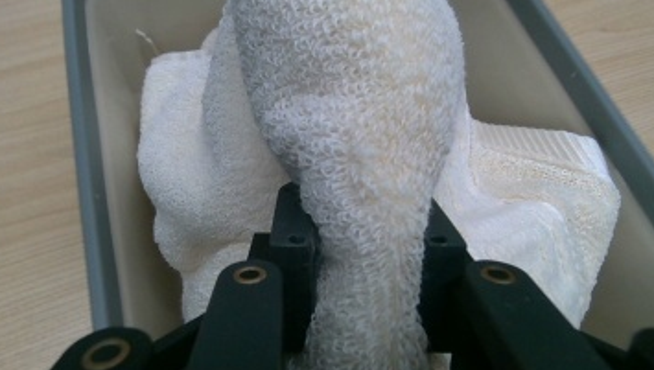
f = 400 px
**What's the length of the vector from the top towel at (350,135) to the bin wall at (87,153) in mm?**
101 mm

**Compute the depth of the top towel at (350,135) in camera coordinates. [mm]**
83 mm

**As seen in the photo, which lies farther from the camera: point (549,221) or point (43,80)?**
Point (43,80)

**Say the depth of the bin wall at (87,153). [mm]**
134 mm

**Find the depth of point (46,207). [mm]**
217 mm

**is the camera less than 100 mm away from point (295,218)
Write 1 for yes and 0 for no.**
1

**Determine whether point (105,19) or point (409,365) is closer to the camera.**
Point (409,365)

